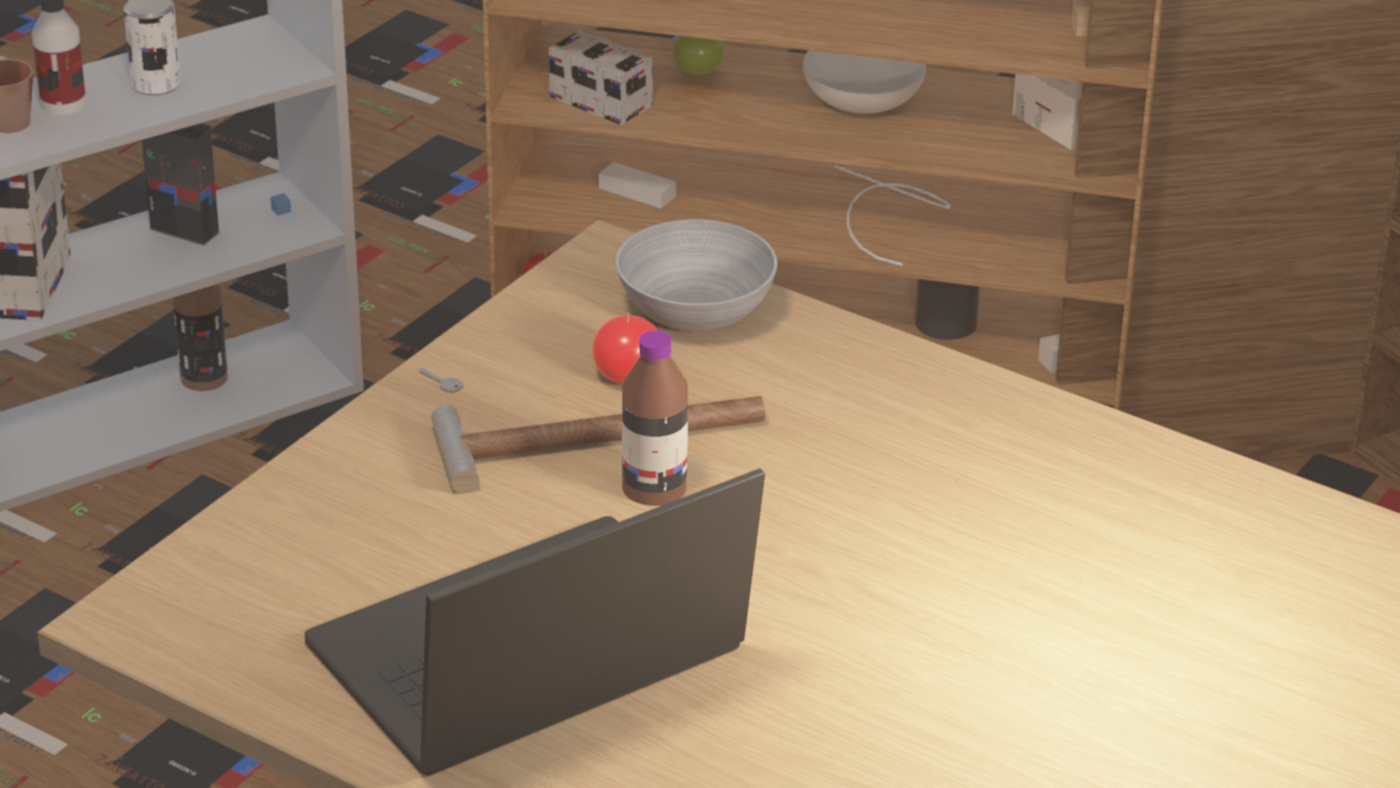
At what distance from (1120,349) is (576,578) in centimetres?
182.9

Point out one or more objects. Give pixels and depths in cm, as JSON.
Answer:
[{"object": "bottle", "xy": [654, 424], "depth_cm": 294.2}, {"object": "bowl", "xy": [696, 273], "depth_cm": 330.5}]

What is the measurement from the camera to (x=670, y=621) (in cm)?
273.8

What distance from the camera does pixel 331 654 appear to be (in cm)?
278.9

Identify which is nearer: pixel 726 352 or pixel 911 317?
pixel 726 352

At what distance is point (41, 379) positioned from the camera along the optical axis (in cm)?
467.9

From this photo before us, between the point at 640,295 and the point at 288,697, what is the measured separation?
0.632 m

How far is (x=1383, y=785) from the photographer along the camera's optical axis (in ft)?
8.804

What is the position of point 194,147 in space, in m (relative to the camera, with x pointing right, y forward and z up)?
(-0.690, 4.389, 0.336)

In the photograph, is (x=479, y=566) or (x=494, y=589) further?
(x=479, y=566)

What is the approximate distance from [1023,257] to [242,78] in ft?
3.559

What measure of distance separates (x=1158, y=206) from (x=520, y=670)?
6.031 ft

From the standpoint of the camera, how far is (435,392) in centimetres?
314.3

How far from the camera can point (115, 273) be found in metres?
4.415

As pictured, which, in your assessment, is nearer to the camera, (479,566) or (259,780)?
(479,566)

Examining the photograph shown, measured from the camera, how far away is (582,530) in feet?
9.650

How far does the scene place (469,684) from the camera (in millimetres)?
2632

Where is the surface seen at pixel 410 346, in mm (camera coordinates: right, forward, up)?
(-429, 4763, 70)
